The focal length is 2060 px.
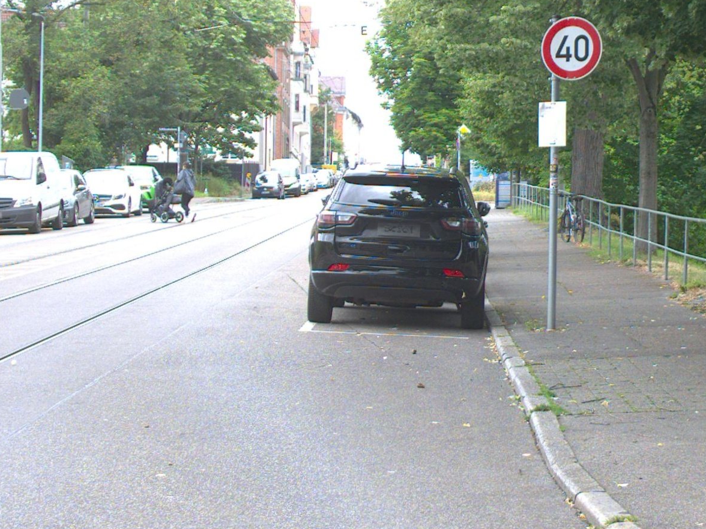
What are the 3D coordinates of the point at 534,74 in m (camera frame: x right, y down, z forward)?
(3.22, -3.36, 36.46)

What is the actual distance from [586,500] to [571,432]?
7.38 feet

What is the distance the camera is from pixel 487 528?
29.3 ft

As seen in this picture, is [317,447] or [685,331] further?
[685,331]

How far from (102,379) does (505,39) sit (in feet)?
67.8

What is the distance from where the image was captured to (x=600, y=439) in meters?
11.6

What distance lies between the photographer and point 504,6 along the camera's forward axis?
3412 centimetres

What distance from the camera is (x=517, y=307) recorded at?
953 inches

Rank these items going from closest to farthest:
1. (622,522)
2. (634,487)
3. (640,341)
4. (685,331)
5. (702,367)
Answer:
(622,522)
(634,487)
(702,367)
(640,341)
(685,331)

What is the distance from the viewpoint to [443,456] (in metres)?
11.2

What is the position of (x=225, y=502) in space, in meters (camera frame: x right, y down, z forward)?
(-0.59, 1.10, 9.60)

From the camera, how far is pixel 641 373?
1521 centimetres

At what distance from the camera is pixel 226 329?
19402mm

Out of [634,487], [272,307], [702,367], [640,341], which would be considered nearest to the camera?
[634,487]

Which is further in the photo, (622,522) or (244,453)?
(244,453)

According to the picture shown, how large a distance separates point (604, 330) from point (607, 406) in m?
6.47

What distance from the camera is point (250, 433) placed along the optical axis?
12.1 m

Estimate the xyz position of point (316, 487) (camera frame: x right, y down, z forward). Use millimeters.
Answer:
(-181, 1085, 10059)

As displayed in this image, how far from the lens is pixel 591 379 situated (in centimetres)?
1501

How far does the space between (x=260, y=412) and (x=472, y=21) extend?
20.7 m

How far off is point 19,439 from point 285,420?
1.78 meters

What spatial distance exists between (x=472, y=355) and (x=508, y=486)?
24.7ft
